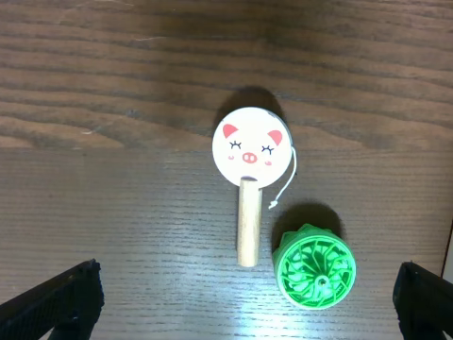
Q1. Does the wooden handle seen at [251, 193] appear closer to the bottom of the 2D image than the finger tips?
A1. Nope

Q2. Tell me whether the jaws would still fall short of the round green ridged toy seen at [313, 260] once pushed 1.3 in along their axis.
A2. Yep

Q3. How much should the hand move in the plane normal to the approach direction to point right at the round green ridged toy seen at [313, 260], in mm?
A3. Right by 44 mm, down by 62 mm

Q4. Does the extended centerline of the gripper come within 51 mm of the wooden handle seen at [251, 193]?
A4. Yep

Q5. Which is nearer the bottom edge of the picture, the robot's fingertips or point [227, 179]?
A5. The robot's fingertips

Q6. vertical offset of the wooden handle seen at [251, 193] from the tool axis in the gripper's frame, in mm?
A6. Down by 24 mm

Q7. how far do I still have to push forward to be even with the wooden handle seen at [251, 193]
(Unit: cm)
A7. 9.5 cm

